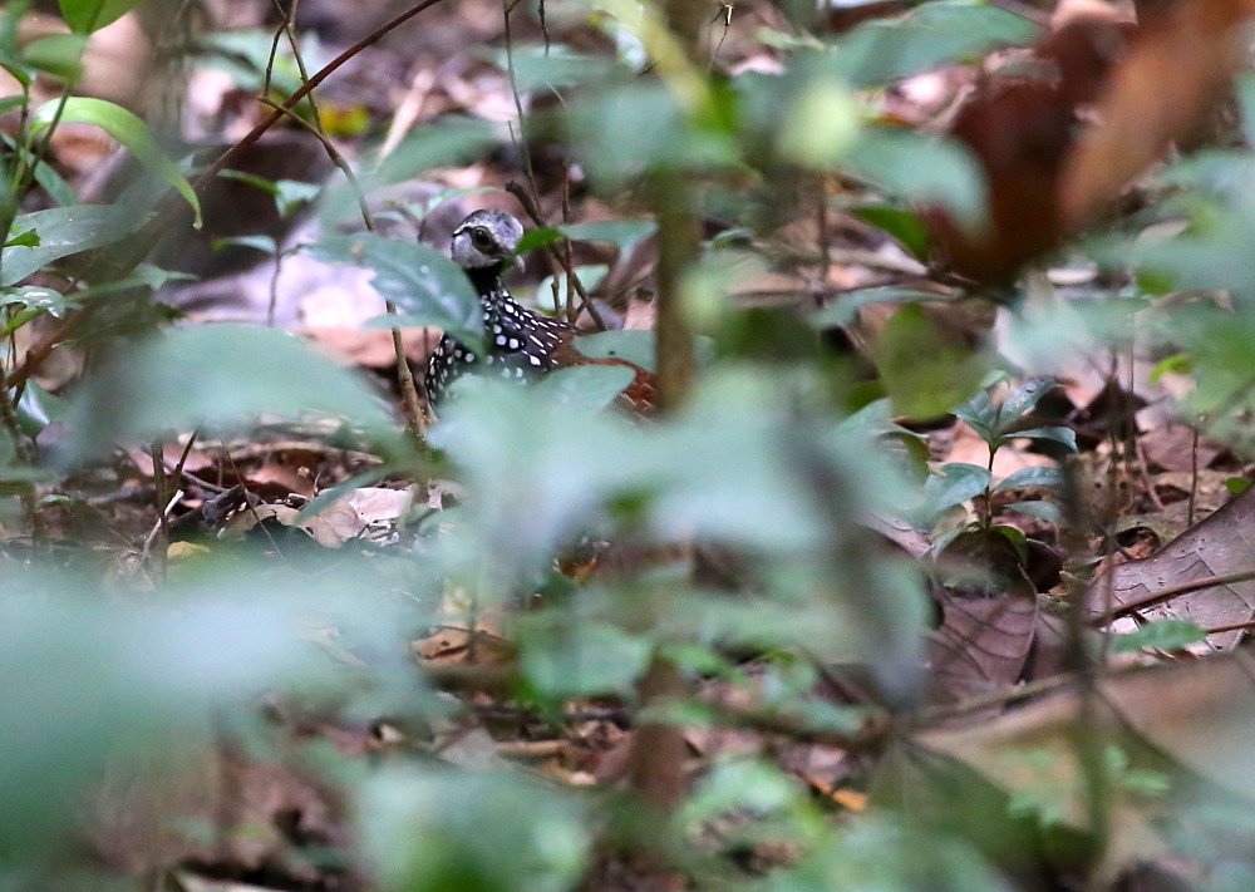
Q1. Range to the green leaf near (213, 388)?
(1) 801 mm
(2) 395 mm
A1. (1) 801 mm

